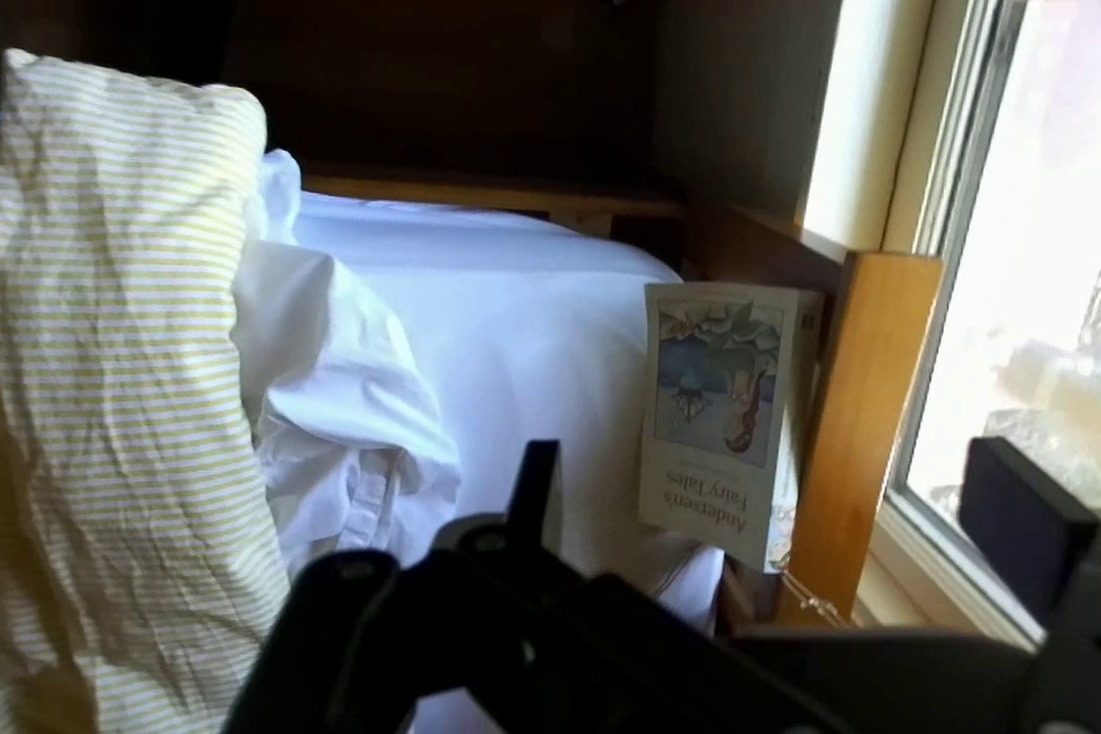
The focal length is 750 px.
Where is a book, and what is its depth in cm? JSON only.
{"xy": [733, 332], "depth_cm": 53.2}
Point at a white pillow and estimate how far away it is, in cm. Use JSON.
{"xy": [358, 455], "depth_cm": 52.6}
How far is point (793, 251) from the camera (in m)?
0.576
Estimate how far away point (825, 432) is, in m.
0.495
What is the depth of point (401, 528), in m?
0.561
